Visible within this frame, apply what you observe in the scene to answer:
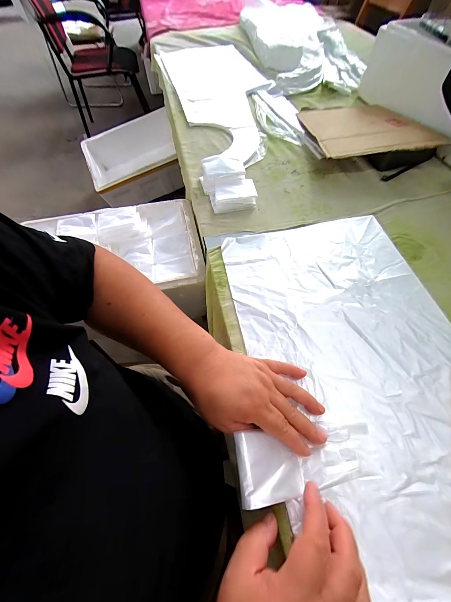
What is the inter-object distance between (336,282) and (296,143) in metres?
0.441

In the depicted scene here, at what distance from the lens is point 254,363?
0.997 ft

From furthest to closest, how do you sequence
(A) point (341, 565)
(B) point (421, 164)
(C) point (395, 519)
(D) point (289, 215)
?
(B) point (421, 164), (D) point (289, 215), (C) point (395, 519), (A) point (341, 565)

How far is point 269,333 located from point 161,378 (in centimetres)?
19.3

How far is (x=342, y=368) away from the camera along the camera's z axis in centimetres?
33.5

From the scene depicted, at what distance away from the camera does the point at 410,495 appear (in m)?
0.263

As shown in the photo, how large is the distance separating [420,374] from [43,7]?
2160 millimetres

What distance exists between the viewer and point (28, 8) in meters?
1.541

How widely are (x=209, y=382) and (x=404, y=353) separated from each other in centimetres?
28.2

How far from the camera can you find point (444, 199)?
488mm

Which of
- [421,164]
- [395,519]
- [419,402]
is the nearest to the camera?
[395,519]

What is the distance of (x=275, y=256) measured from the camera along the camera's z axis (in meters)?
0.435

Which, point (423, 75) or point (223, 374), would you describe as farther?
point (423, 75)

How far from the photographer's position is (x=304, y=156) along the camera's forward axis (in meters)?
0.592

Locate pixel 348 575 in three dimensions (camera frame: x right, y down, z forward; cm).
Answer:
(9.5, 21.4, 18.8)

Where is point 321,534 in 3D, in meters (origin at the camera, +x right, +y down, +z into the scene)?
(0.078, 0.190, 0.196)

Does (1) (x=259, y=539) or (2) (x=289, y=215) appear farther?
(2) (x=289, y=215)

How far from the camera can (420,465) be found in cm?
27.6

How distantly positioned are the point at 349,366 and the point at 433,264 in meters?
0.257

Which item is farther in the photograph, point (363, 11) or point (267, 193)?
point (363, 11)

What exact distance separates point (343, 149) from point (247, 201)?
235mm

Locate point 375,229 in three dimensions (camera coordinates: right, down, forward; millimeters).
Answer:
(287, -135, 460)

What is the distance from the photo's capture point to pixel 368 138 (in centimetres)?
51.9
